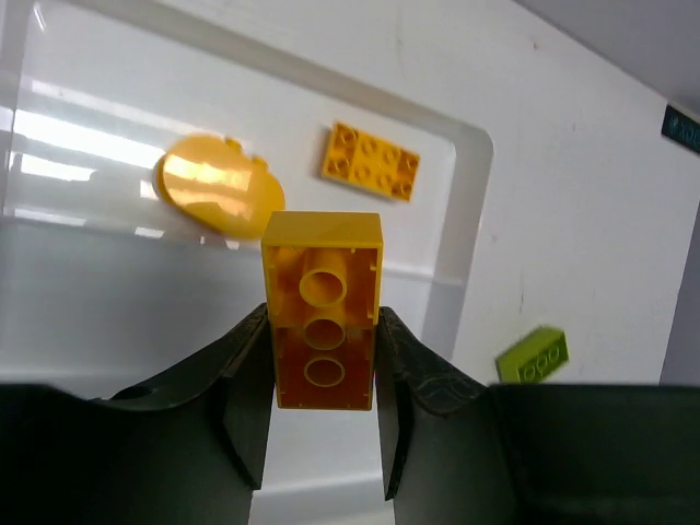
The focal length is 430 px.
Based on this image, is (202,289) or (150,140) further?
(202,289)

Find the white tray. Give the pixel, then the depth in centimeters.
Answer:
(473, 209), 29.5 centimeters

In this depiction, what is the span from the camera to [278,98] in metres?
0.248

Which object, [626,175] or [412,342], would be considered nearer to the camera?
[412,342]

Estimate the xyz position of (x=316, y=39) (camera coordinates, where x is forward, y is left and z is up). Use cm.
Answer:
(25.4, 1.5, 13.5)

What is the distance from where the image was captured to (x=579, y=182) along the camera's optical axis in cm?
38.9

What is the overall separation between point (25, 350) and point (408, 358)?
0.671 ft

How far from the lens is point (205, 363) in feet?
0.298

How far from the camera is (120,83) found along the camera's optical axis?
0.210 metres

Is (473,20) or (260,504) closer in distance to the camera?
(260,504)

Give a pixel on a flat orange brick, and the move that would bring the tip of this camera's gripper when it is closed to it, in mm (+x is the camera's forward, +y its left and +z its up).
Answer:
[370,162], offset (113, -23, 80)

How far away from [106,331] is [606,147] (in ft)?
1.434

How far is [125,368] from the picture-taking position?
230mm

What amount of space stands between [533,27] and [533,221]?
153mm

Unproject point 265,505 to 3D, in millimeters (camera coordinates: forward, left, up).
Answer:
(271, 49, -152)

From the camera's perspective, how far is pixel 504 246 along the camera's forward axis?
0.356m

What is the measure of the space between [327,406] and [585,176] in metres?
0.364

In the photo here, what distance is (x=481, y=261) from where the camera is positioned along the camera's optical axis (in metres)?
0.346

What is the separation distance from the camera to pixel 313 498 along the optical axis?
0.300 metres
